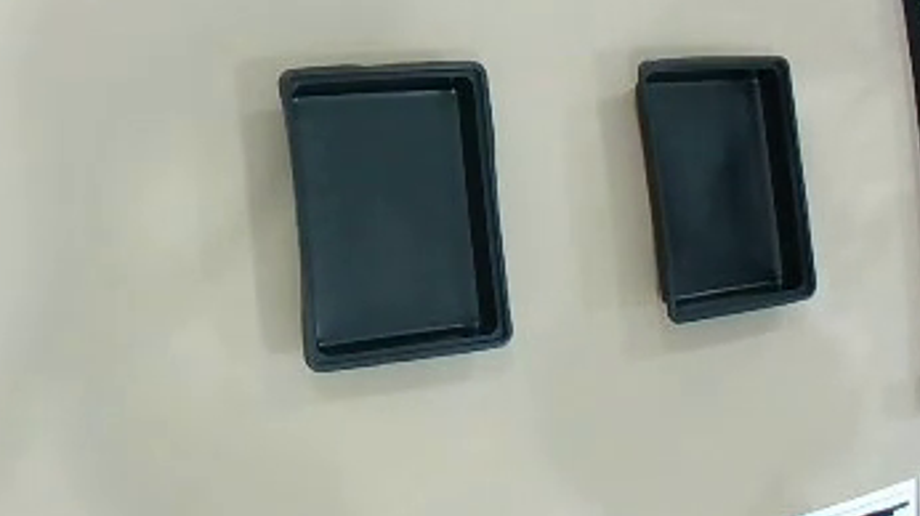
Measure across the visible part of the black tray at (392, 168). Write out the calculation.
Actual span ≈ 18.9 cm
Edges: (382, 67), (409, 358)
Span in pixels = √((409 - 382)² + (358 - 67)²) = 292 px
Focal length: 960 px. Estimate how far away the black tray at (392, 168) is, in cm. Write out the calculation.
Depth = focal length × actual span / span in pixels = 960 × 18.9 / 292 = 62.1 cm
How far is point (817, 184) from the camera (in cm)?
73.9
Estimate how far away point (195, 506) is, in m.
0.605
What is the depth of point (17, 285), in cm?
56.5
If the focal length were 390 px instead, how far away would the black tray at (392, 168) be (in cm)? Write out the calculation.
Depth = focal length × actual span / span in pixels = 390 × 18.9 / 292 = 25.2 cm
